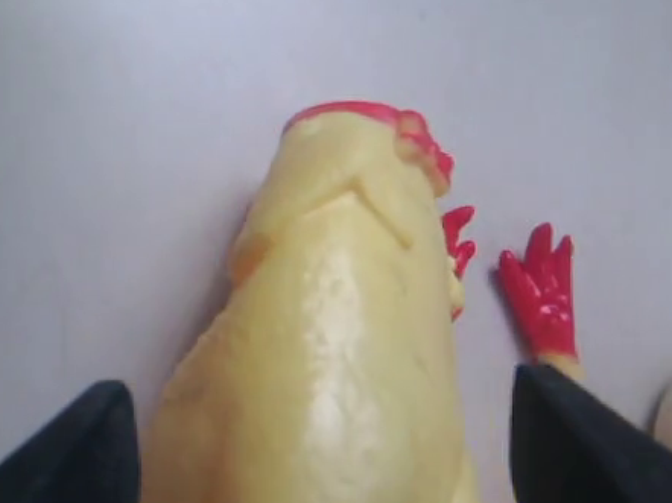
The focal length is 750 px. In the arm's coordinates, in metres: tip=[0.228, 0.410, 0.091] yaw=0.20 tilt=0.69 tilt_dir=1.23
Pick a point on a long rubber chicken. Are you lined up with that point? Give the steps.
Long rubber chicken: at (336, 382)
Where the gripper would land if lowered straight down: (322, 436)
Error right in the image ≈ 0.004 m
Error up in the image ≈ 0.008 m
Image right, in the arm's axes = (cos(yaw), sin(yaw)) = (cos(0.20), sin(0.20)) = (0.980, 0.199)
Image up, in the arm's axes = (-sin(yaw), cos(yaw)) = (-0.199, 0.980)
Move = error right × image right + error up × image up = 0.004 × (0.980, 0.199) + 0.008 × (-0.199, 0.980) = (0.002, 0.009) m
New position = tip + move = (0.228, 0.410) + (0.002, 0.009) = (0.230, 0.419) m
Length of the move = √(0.002² + 0.009²) = 0.009 m
Lined up (within 0.02 m)? 0.009 < 0.02, so yes
